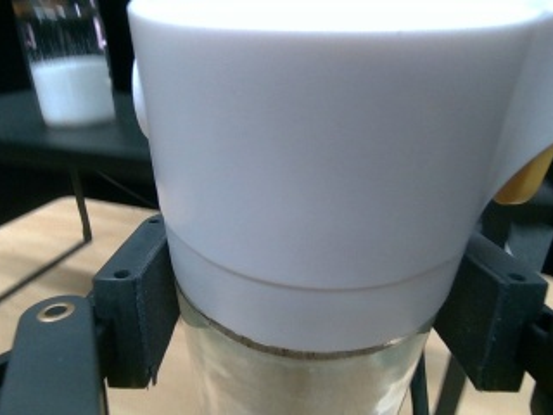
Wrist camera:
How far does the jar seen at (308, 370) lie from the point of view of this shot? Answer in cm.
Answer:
7.3 cm
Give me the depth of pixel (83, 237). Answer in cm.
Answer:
51.4 cm
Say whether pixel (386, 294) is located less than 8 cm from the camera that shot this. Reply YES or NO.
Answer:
YES
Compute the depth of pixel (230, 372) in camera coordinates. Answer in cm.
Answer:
8.0 cm
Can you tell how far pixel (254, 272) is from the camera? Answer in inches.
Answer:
2.5 in
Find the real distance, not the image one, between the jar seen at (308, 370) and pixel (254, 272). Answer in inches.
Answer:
1.0 in
